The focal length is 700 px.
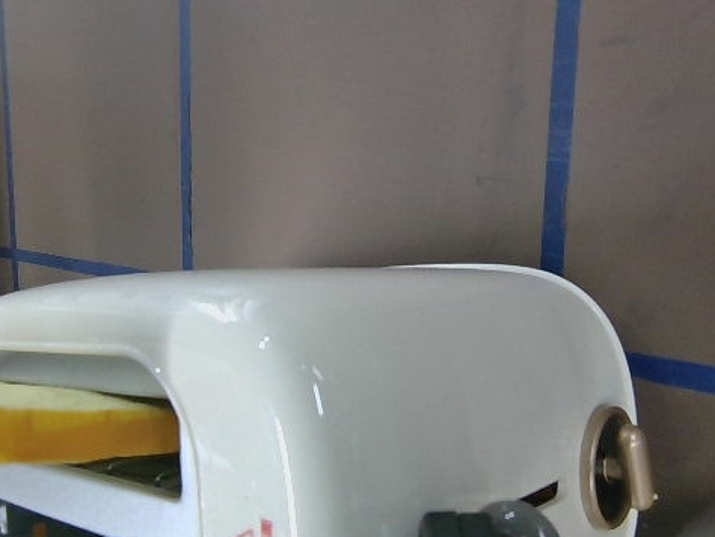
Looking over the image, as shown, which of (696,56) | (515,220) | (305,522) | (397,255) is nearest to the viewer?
(305,522)

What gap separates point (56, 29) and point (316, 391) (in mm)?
471

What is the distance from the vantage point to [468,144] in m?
0.30

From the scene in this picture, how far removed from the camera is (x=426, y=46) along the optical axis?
0.31 m

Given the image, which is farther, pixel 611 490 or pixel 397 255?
pixel 397 255

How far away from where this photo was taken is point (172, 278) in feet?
0.64

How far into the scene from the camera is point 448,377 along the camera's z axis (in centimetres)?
17.6

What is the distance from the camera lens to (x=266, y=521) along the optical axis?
148 millimetres

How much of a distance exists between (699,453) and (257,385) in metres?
0.18

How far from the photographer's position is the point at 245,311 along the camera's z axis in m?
0.16

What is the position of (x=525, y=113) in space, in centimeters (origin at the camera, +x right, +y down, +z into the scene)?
(6.8, -6.3, 28.2)

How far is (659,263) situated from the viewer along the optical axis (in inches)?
9.83

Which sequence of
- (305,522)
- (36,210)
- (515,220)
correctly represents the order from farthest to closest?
(36,210) > (515,220) > (305,522)

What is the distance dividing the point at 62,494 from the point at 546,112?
21.7cm

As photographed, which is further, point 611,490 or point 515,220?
point 515,220

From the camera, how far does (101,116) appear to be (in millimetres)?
496

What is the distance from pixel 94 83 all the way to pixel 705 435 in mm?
441

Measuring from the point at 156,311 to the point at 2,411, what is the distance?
0.133ft

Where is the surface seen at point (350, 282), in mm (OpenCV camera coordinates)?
(-2, 4, 185)

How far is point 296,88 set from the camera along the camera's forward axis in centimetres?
36.9

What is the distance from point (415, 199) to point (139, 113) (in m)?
0.23

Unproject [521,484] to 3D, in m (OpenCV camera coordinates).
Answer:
(0.044, 0.058, 0.183)

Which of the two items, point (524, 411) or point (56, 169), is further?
point (56, 169)
